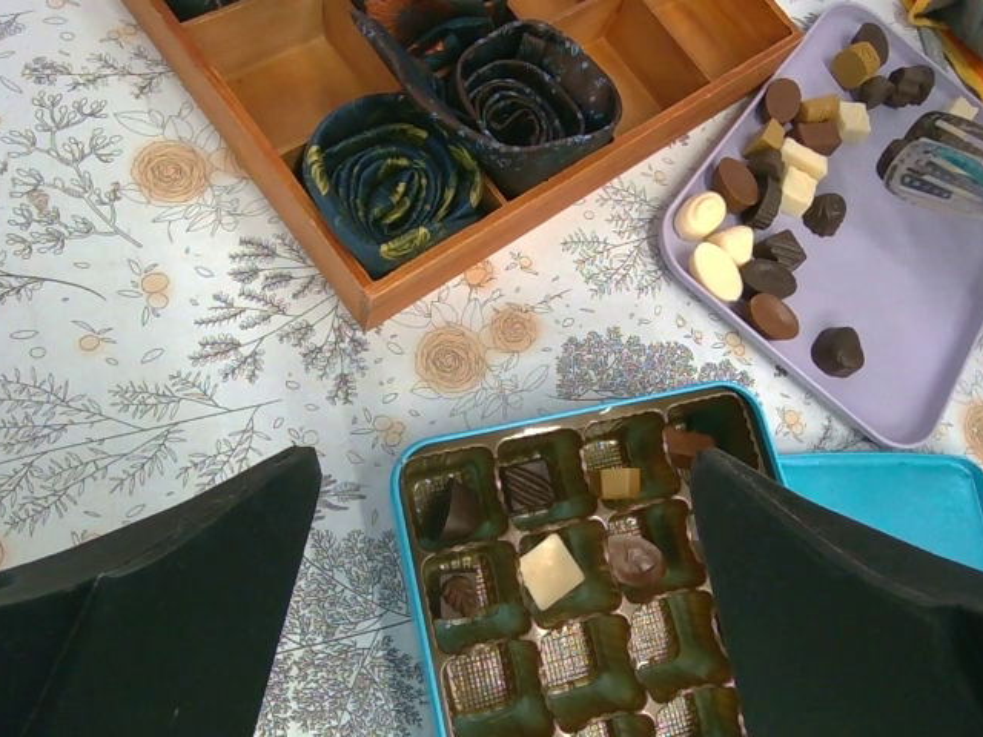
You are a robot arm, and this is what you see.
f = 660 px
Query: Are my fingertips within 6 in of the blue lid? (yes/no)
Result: No
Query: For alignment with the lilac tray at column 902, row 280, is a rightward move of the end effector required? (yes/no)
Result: Yes
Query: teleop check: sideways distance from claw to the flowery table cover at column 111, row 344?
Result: Left 7.7 in
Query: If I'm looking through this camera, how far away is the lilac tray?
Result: 17.9 in
